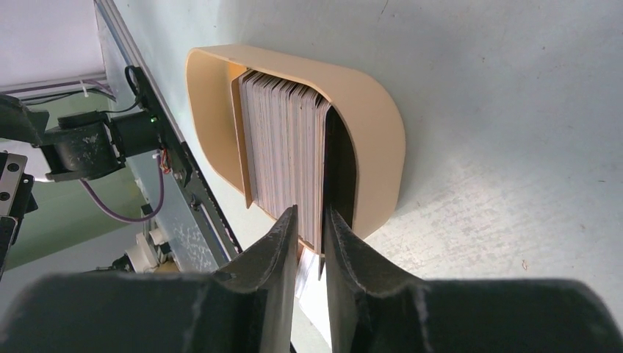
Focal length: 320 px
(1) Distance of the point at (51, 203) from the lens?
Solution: 63.2 inches
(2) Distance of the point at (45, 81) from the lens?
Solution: 27.2 inches
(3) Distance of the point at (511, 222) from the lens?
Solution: 5.4 inches
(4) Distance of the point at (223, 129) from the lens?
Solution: 11.3 inches
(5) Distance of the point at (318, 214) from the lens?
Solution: 6.4 inches
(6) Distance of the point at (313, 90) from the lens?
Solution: 5.7 inches
